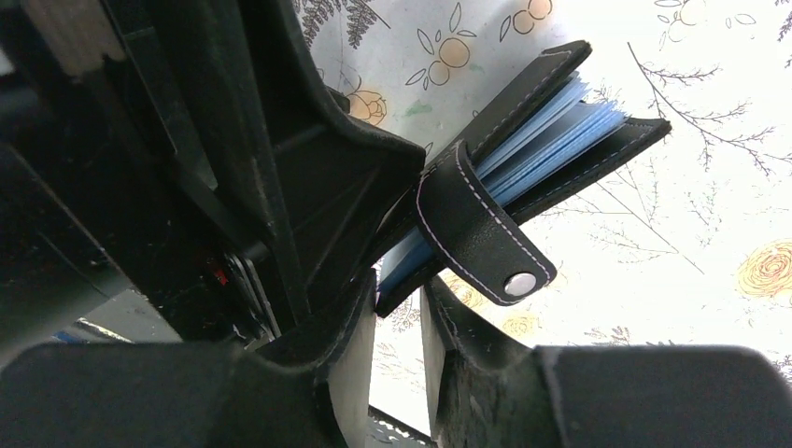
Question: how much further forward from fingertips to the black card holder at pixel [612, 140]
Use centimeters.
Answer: 1.1

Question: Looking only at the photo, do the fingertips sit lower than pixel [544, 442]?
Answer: no

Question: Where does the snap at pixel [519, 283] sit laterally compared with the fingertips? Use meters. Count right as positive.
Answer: 0.037

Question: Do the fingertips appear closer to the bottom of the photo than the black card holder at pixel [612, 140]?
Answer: yes

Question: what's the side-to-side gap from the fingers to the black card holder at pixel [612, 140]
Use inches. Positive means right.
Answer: 2.4

